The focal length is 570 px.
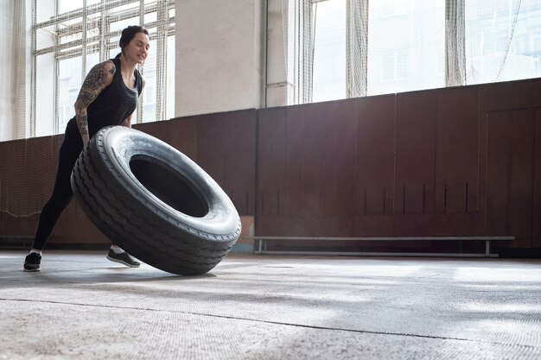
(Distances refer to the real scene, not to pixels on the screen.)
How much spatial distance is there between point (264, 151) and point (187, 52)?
1.74 m

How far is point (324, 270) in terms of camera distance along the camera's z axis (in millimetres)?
3064

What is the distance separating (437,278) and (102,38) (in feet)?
23.8

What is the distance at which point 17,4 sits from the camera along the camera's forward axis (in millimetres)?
9094

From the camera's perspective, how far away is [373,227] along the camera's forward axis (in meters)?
5.51

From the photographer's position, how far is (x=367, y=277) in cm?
258

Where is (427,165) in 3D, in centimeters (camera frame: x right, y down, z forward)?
(147, -14, 532)

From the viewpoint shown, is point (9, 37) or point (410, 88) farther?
point (9, 37)

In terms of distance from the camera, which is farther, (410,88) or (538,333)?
(410,88)

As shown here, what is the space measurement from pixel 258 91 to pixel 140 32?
367 centimetres

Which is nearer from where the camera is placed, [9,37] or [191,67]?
[191,67]

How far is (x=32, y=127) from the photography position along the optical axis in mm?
8930

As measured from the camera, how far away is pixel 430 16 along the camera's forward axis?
5.65 metres

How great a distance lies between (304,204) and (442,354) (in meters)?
5.00

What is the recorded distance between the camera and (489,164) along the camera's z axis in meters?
5.09

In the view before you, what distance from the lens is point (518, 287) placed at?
2.09 metres

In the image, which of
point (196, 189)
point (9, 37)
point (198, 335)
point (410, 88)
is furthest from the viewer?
point (9, 37)

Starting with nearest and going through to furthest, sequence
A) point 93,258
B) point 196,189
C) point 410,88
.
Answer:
point 196,189 < point 93,258 < point 410,88

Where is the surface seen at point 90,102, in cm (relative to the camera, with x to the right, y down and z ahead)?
(-89, -38, 278)

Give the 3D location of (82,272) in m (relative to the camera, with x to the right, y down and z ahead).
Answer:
(-0.94, 0.46, 2.83)

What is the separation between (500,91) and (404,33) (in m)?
1.16

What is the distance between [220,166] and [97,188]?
428 centimetres

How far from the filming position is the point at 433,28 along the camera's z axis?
18.5 feet
